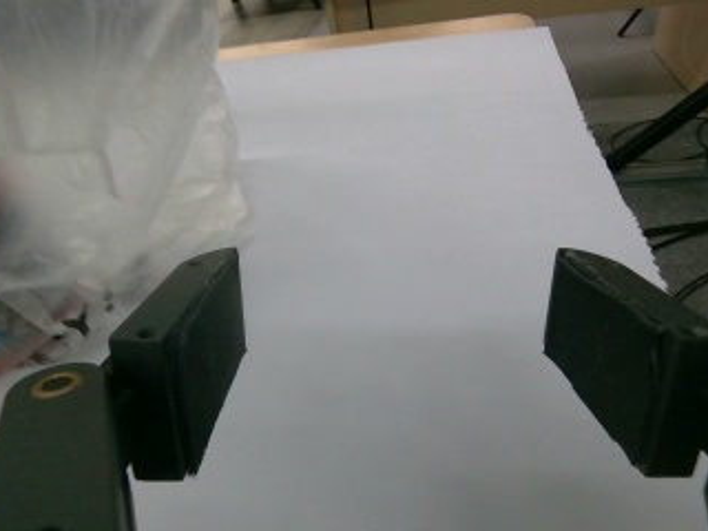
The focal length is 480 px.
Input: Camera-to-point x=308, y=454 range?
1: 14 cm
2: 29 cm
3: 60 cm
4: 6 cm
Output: 1
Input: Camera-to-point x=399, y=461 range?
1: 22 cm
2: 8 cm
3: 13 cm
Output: 3
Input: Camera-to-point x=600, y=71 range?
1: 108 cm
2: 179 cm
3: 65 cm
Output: 2
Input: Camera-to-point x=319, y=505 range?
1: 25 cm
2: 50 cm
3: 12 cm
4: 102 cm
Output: 3
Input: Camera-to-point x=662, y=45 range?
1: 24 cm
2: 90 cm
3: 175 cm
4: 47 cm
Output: 3
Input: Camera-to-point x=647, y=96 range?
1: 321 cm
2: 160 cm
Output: 2
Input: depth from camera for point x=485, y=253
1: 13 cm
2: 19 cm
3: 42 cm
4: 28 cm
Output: 2
